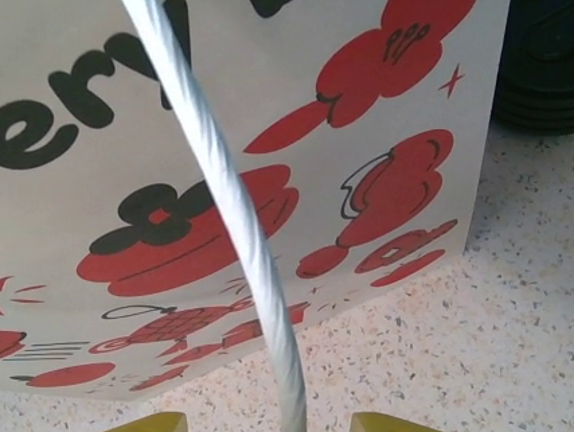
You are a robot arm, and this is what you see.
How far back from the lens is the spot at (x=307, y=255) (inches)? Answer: That's 7.7 inches.
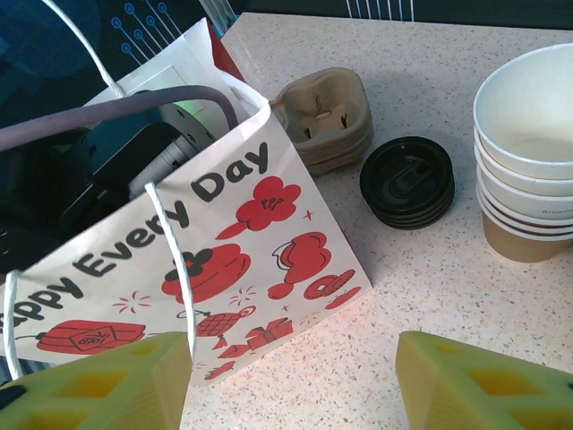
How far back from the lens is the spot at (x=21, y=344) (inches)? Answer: That's 7.4 inches.
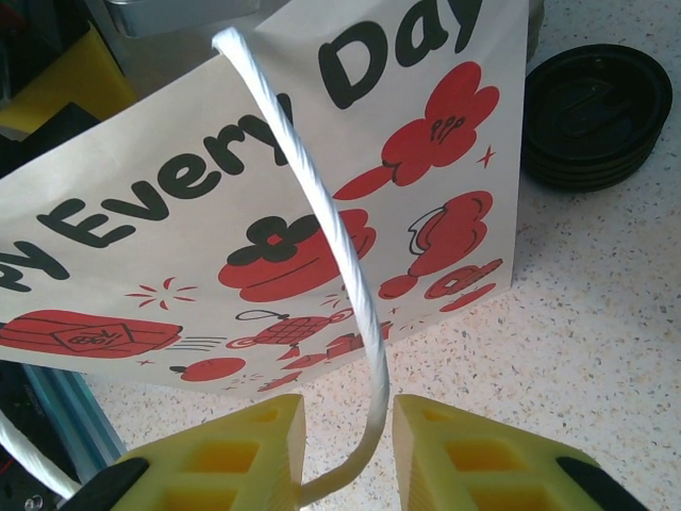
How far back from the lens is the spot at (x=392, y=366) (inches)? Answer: That's 12.1 inches.
